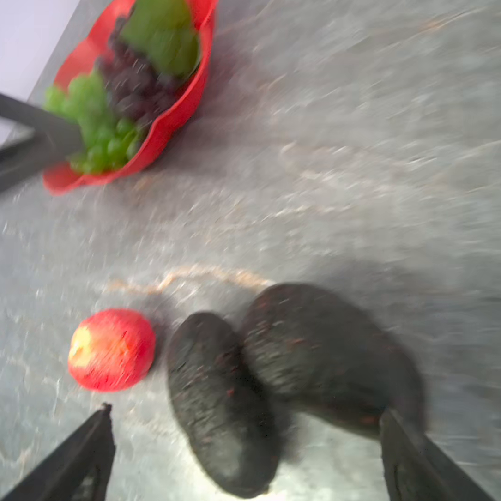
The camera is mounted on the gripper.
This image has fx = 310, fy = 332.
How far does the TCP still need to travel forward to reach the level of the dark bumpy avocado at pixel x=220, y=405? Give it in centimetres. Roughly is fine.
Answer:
Something like 4 cm.
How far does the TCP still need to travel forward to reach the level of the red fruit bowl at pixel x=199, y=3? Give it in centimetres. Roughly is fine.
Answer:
Something like 31 cm.
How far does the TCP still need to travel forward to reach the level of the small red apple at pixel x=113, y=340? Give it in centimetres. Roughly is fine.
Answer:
Something like 10 cm.
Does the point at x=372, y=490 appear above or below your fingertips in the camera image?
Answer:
The point at x=372, y=490 appears below the fingertips in the camera image.
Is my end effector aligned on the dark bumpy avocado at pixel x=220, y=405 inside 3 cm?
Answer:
No.
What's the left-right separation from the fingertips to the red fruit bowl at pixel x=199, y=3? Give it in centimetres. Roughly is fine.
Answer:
It's 4 cm to the left.
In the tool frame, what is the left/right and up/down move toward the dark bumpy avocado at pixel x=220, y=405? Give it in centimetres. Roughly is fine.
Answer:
Move the gripper 1 cm to the left and 5 cm down.
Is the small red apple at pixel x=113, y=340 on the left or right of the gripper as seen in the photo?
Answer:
Confirmed: left.
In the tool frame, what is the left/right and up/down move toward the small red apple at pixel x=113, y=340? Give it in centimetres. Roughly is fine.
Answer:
To center the small red apple at pixel x=113, y=340 on the tool axis, the gripper moves 9 cm to the left and 6 cm down.
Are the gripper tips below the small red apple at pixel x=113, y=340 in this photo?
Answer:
Yes.
